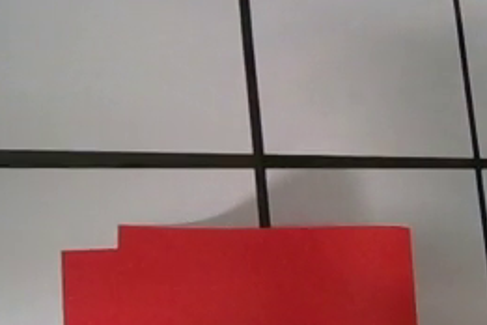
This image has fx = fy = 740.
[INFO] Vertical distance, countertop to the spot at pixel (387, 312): 0.0 centimetres
